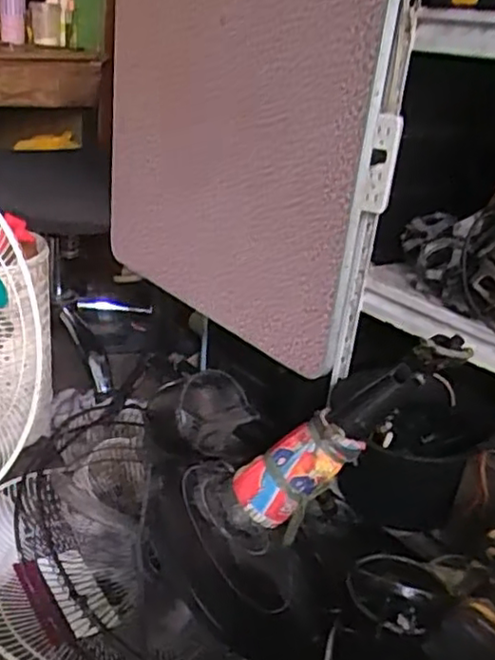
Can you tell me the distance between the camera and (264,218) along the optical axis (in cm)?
93.3

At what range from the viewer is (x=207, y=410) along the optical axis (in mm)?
1003

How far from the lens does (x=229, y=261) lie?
1.020 m

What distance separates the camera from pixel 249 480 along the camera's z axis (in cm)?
84.9

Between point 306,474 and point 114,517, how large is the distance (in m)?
0.253

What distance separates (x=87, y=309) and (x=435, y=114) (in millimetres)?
906

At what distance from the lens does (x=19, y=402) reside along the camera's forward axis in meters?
1.128

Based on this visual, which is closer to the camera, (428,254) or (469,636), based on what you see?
(469,636)

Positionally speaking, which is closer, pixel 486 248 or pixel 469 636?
pixel 469 636

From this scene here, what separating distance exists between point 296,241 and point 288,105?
17.2cm

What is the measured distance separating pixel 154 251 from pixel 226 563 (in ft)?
1.869

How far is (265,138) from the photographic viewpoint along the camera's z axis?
91.2 cm

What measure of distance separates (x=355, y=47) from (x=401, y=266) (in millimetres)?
467

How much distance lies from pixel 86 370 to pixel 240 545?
75.4 cm

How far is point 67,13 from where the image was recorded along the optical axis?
7.006ft

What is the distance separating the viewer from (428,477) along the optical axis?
1.118m

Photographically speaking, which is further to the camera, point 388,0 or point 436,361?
point 436,361

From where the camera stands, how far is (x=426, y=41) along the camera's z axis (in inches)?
35.07

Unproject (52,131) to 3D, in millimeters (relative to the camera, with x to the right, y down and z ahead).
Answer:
(-666, -678, 2241)

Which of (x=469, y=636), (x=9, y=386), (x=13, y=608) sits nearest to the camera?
(x=469, y=636)

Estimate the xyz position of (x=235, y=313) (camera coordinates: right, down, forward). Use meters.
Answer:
(-0.020, -0.024, 1.015)

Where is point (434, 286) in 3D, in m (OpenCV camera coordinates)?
(0.269, -0.063, 0.983)

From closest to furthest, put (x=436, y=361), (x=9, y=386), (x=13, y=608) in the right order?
(x=436, y=361) < (x=13, y=608) < (x=9, y=386)
